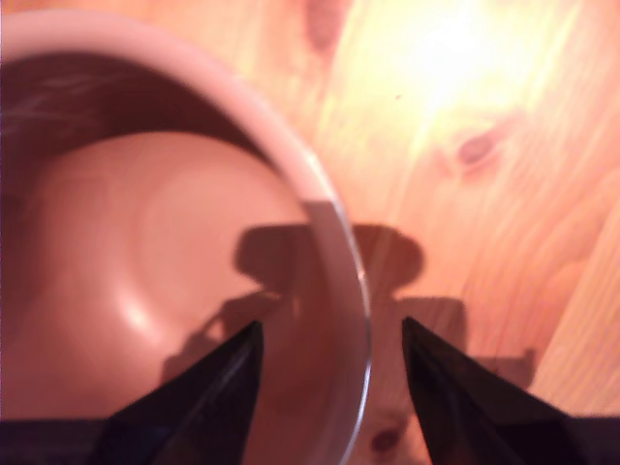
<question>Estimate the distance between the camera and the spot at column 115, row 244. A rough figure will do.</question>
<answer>around 221 millimeters</answer>
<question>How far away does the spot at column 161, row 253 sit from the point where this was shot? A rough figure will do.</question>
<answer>around 225 millimeters</answer>
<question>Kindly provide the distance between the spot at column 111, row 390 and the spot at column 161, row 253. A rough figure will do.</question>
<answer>around 69 millimeters</answer>
